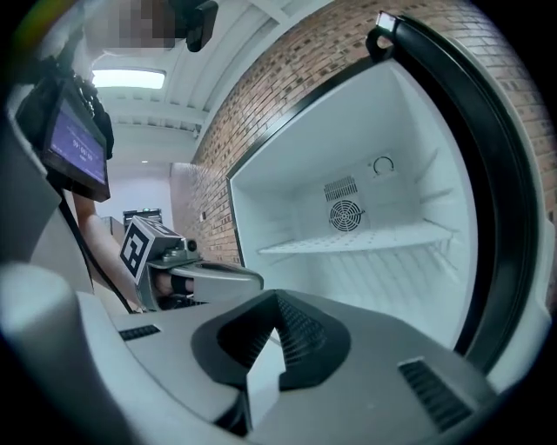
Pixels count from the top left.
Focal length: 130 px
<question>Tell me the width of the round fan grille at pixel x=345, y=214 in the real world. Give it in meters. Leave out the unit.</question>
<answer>0.081</answer>
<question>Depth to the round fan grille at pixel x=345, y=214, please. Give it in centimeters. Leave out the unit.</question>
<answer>31.6</answer>
